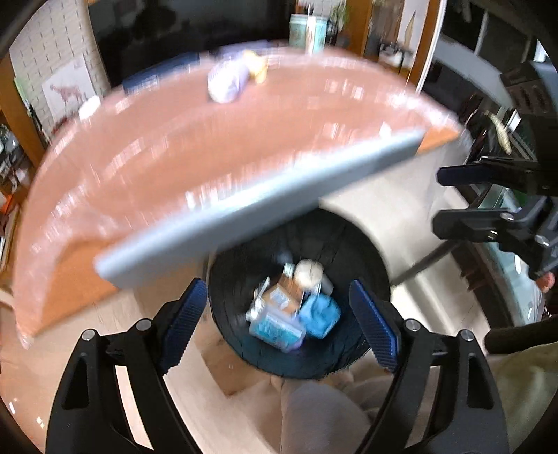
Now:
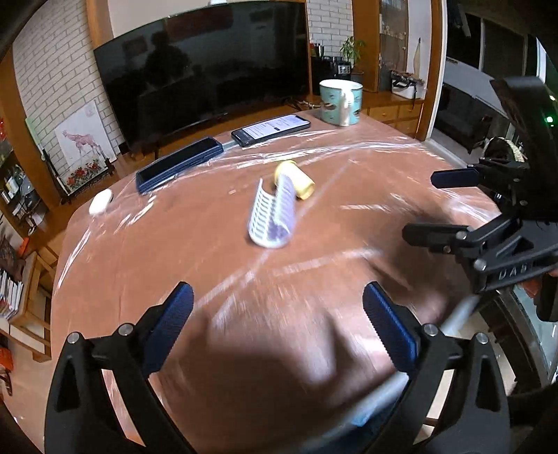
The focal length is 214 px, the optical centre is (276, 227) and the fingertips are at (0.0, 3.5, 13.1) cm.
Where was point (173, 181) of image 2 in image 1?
[156, 83]
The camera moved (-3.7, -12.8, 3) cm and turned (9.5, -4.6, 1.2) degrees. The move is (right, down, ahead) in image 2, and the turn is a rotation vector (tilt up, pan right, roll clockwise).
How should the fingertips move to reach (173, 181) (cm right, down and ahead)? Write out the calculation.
Match in image 1: (156, 83)
Lens distortion: too large to triangulate
Estimated depth ≈ 29.8 cm
Right of the camera ≈ -15.9 cm
Down from the camera ≈ -7.2 cm
Offset = (right, down, depth) − fingertips = (-15.9, -7.2, 29.8) − (0.0, 3.5, 13.1) = (-15.9, -10.7, 16.7) cm
Is that point where the fingertips would close? no
